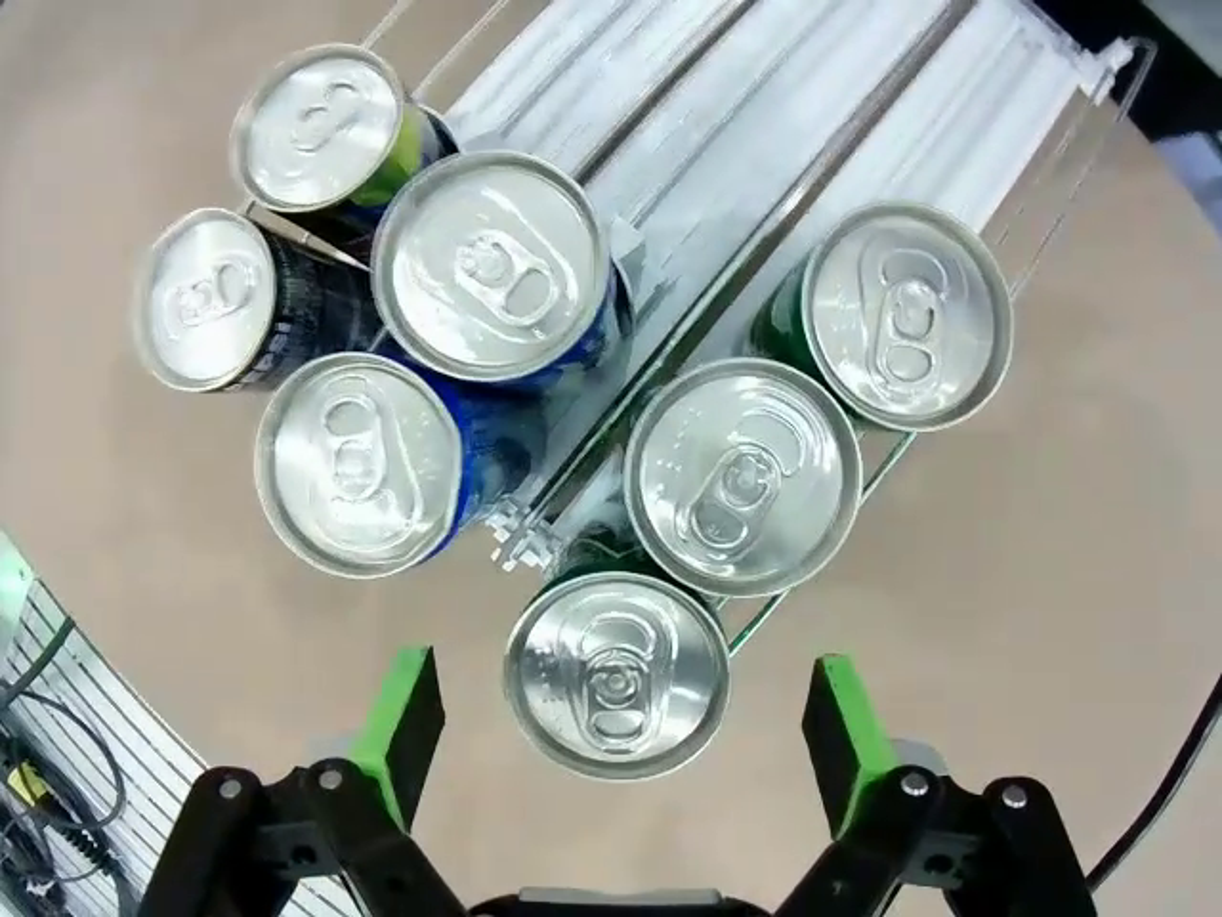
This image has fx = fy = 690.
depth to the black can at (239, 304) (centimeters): 16.1
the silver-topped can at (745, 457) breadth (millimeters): 52
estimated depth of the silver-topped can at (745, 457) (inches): 5.7
